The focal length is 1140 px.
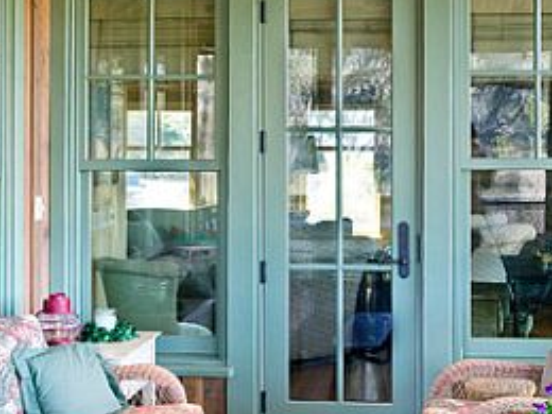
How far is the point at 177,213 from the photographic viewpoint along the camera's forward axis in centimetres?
562

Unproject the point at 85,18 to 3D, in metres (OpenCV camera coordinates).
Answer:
(-0.91, -0.91, 5.64)

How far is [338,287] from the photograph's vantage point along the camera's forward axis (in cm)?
550

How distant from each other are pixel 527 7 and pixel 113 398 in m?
2.60

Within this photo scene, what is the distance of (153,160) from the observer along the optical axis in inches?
220

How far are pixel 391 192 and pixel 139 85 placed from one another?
132 centimetres

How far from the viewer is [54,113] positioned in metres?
5.60

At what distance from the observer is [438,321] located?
533 centimetres

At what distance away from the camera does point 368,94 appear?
17.9 ft

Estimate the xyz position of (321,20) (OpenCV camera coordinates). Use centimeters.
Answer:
(22, -89, 550)

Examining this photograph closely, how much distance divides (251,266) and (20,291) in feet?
3.48

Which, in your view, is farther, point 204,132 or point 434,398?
point 204,132

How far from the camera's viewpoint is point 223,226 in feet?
18.2

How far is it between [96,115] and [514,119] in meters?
2.01

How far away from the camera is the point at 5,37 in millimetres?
5174

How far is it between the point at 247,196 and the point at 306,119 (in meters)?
0.47

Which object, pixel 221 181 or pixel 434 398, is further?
pixel 221 181

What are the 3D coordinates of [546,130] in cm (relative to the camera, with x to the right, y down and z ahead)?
(126, -36, 529)

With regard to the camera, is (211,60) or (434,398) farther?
(211,60)

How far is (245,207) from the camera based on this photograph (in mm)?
5473

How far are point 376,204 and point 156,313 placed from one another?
1.21 m
